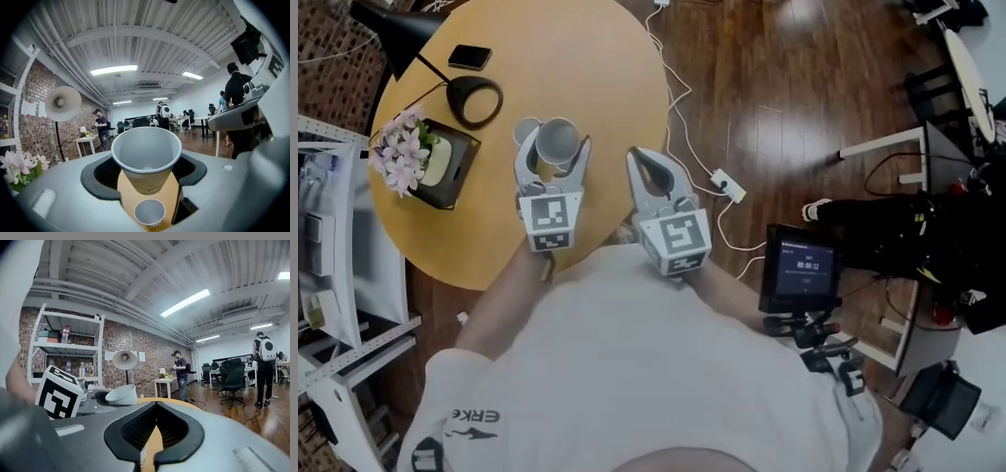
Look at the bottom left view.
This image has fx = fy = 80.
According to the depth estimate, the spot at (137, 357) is 2.26 metres from the camera.
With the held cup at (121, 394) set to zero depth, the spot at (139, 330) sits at 2.26 metres.
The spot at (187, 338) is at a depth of 3.77 metres.
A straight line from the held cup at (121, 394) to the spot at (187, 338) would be 4.30 metres long.
